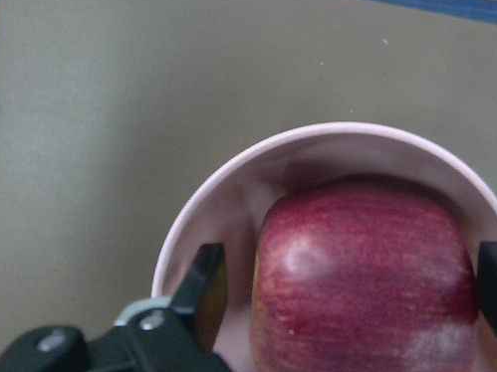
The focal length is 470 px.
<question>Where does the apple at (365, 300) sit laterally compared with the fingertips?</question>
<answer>Right 0.3 cm</answer>
